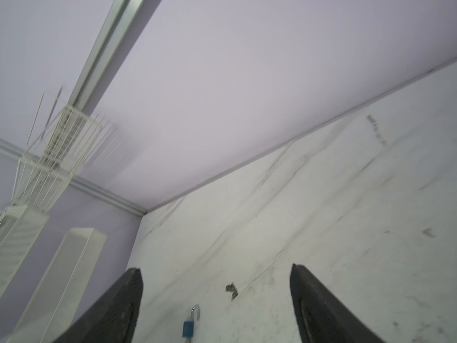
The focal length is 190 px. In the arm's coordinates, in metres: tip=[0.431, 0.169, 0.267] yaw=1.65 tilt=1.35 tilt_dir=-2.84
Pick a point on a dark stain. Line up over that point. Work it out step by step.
Dark stain: pixel (229, 288)
Spot straight below the gripper: (368, 331)
Gap right in the picture ~ -0.202 m
Gap up in the picture ~ 0.078 m
Picture right, in the arm's axes = (cos(yaw), sin(yaw)) = (cos(1.65), sin(1.65)) = (-0.079, 0.997)
Picture up, in the arm's axes = (-sin(yaw), cos(yaw)) = (-0.997, -0.079)
Move = gap right * picture right + gap up * picture up = -0.202 * (-0.079, 0.997) + 0.078 * (-0.997, -0.079) = (-0.062, -0.208) m
Target = tip + move = (0.431, 0.169) + (-0.062, -0.208) = (0.369, -0.039) m
Distance to move = sqrt((-0.062)**2 + (-0.208)**2) = 0.217 m
Lined up already (within 0.02 m)? 0.217 >= 0.02, so no
